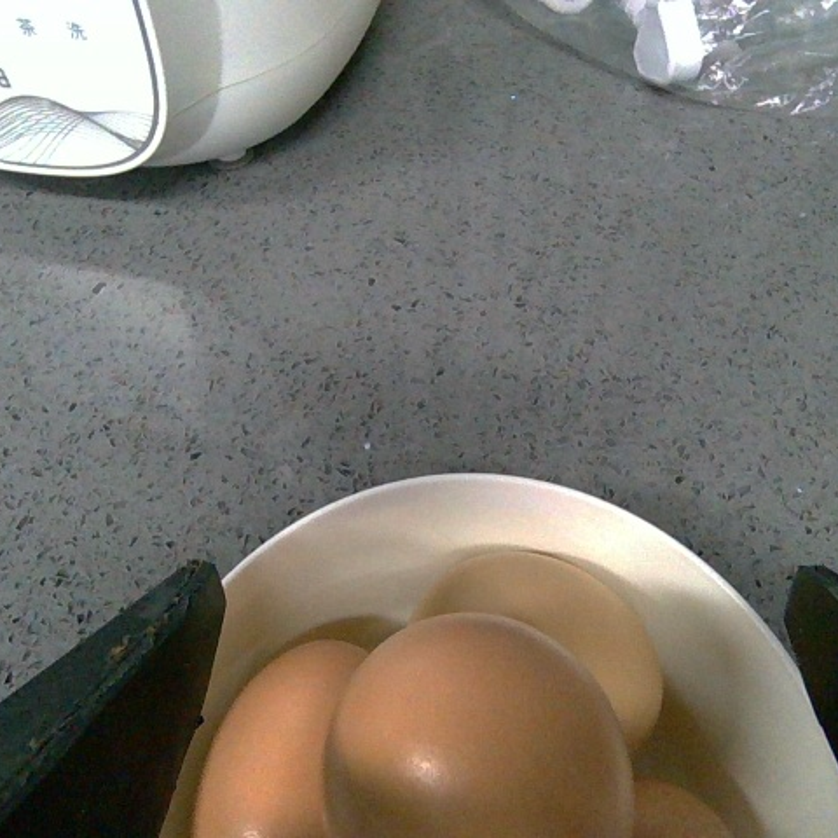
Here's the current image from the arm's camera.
Hit the bowl at column 739, row 737 from its right side, as seen in the image: would it move toward the picture's middle?
Yes
Which side edge, right or left, would the bowl at column 739, row 737 leave the frame through if it took the longest horizontal path out?
Left
